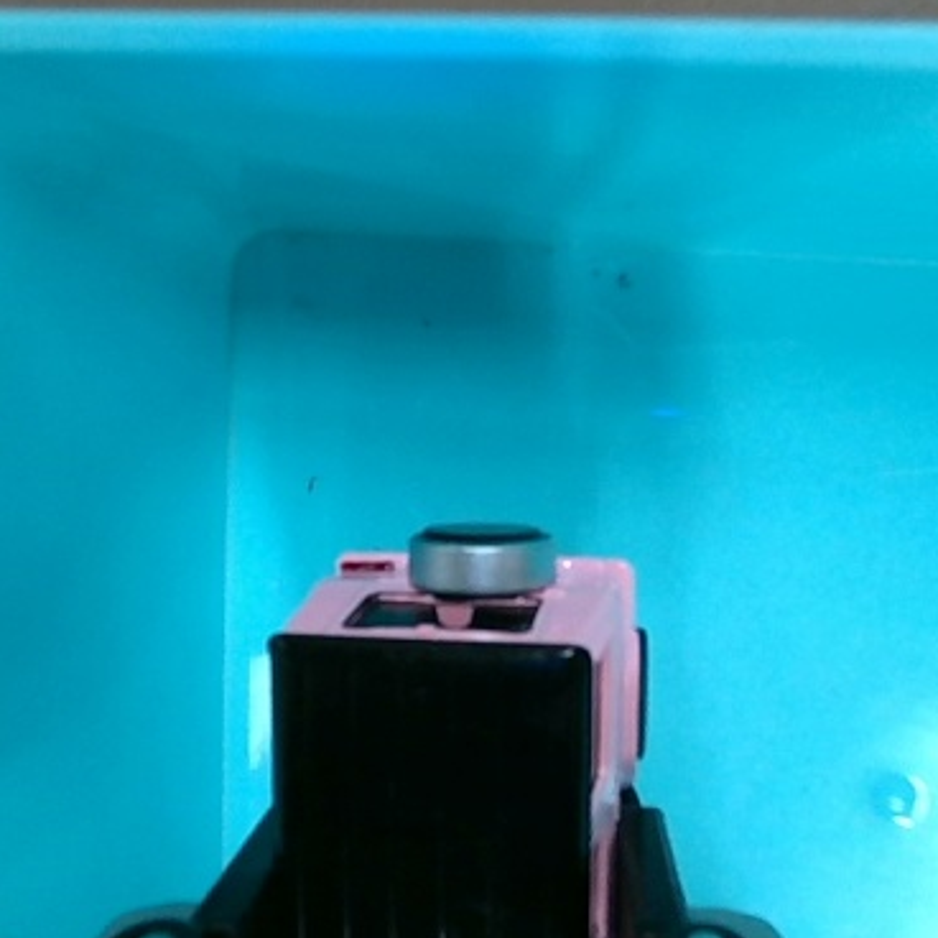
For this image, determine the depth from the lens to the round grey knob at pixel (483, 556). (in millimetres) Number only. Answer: 136
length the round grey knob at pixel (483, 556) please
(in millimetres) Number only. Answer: 21
